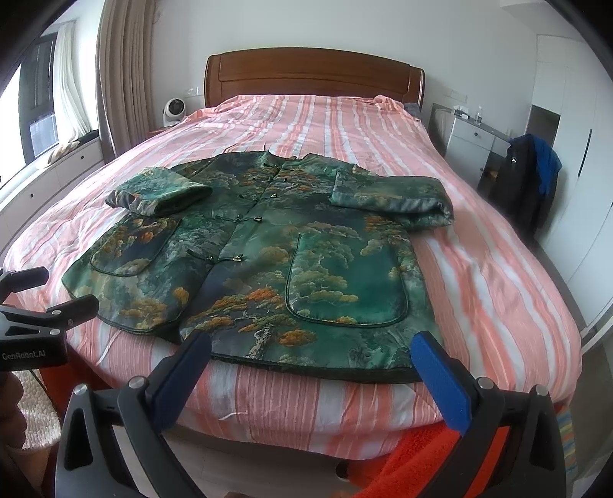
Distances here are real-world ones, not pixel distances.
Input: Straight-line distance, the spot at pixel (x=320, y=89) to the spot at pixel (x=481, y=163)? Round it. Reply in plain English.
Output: It's about 130 cm.
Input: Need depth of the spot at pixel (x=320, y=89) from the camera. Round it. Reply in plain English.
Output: Estimated at 139 cm.
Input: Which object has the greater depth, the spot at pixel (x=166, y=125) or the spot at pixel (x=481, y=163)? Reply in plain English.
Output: The spot at pixel (x=166, y=125), by depth.
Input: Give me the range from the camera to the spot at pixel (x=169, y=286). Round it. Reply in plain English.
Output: The depth is 21 cm.
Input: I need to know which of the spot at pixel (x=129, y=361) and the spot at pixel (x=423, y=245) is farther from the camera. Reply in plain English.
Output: The spot at pixel (x=423, y=245) is deeper.
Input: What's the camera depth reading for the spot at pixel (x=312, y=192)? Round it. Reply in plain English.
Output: Its depth is about 40 cm.
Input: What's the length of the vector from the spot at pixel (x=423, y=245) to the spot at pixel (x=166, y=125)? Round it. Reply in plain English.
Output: Looks like 227 cm.
